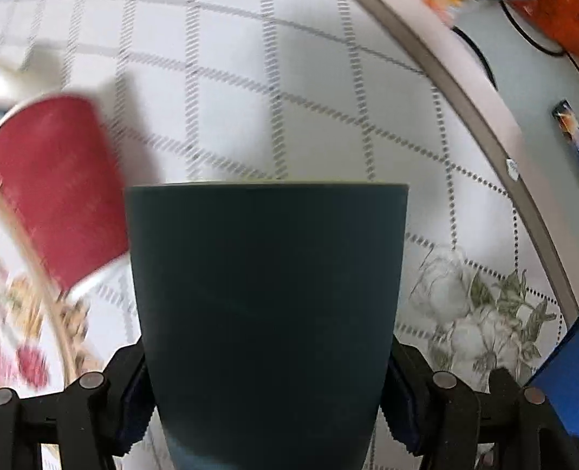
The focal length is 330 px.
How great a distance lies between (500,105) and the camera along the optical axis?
0.595ft

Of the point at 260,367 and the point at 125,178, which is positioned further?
the point at 125,178

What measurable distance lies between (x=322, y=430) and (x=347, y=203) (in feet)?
0.190

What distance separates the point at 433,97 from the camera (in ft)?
0.609

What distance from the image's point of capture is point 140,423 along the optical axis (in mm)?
74

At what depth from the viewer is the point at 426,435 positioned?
0.213ft

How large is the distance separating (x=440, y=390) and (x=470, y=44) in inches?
8.66

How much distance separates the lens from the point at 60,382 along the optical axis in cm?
19.3

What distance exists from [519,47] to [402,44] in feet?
0.344

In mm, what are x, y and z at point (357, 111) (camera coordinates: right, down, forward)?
(42, -74, 187)

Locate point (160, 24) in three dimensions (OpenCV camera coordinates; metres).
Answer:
(-0.088, -0.149, 0.185)

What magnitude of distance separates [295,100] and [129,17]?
146mm

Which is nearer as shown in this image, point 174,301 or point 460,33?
point 174,301

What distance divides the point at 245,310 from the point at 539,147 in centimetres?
23.7

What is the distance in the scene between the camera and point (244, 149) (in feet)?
0.617

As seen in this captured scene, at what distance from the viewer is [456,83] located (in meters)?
0.184

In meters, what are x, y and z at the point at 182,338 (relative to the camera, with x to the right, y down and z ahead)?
(-0.024, 0.024, 0.071)

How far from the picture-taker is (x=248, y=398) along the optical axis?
2.78 inches

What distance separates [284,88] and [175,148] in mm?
76

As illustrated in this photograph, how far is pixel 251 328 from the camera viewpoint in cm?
6.7

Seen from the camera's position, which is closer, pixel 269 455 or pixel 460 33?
pixel 269 455
